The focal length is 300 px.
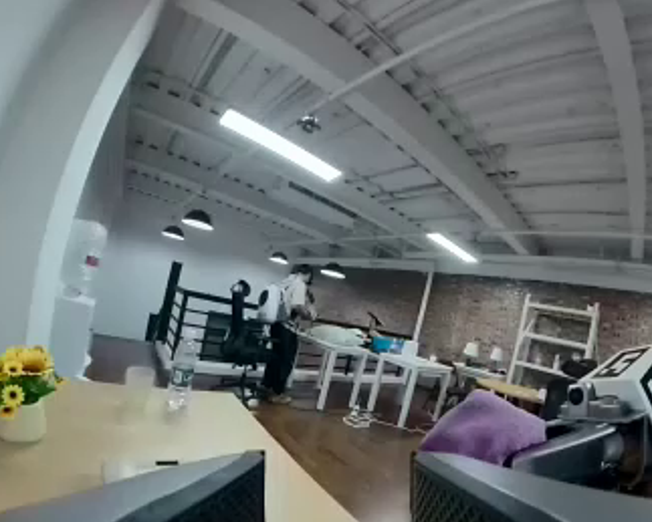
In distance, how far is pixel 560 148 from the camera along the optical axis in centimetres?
226.5

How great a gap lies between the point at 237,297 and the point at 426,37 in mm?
2762

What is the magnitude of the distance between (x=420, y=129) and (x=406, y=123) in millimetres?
184

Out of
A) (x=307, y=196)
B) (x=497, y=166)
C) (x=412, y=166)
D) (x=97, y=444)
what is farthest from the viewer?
(x=307, y=196)

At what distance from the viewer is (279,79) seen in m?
2.603

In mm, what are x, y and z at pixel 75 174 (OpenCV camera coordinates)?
(-1106, -424, 1150)

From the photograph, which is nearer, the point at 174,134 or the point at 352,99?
the point at 352,99

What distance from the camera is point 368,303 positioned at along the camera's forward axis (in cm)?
563.1

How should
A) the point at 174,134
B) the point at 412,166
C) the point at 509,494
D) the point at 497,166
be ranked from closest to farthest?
the point at 509,494 → the point at 497,166 → the point at 412,166 → the point at 174,134

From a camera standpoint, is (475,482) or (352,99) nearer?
(475,482)

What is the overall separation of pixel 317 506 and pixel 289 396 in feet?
10.527

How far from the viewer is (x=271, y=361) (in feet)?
10.487

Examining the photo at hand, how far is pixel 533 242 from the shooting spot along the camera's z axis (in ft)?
13.612

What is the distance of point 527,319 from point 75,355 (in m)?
5.326

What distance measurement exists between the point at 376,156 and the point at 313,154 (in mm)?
1108

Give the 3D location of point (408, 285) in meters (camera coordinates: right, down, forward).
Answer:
(1.513, 0.422, 5.452)

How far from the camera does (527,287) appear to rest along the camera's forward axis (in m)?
4.258

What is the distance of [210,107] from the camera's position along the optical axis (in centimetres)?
324.6

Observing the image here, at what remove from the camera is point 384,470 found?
2064mm

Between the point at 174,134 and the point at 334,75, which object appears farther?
the point at 174,134

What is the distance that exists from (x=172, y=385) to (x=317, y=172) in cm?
259.0

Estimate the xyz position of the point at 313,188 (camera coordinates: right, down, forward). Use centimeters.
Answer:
(-17.2, -104.1, 436.7)

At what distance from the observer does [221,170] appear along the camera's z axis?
4766mm
